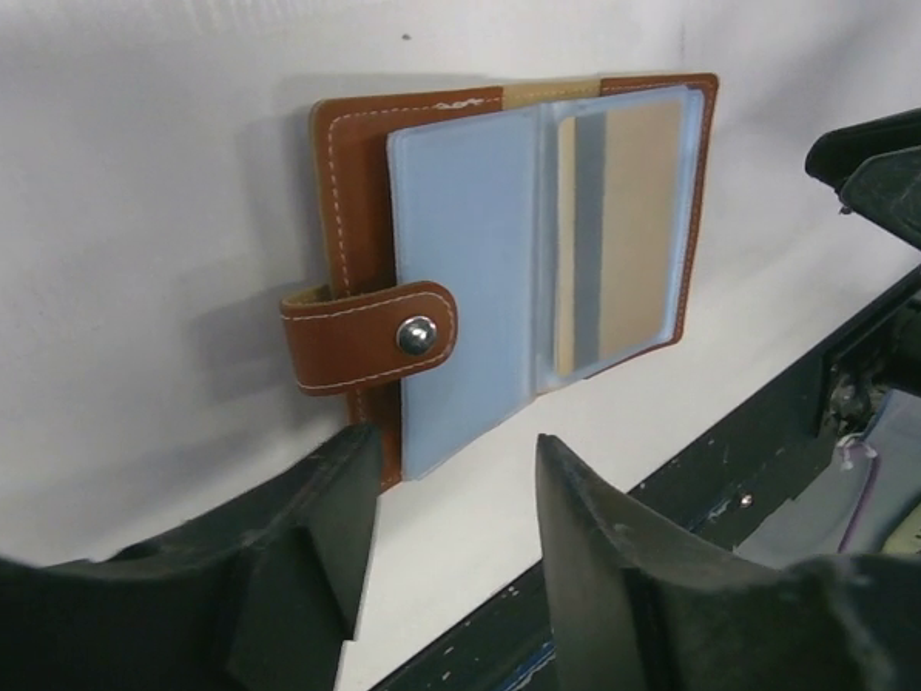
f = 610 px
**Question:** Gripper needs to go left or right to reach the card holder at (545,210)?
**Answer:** Right

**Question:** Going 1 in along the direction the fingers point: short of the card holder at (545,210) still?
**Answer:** Yes

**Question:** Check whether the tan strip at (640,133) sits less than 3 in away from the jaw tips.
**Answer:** No

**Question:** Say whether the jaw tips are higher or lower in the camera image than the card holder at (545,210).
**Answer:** Lower

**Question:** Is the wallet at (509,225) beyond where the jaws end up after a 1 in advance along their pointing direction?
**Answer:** Yes

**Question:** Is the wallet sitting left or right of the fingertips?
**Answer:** Right

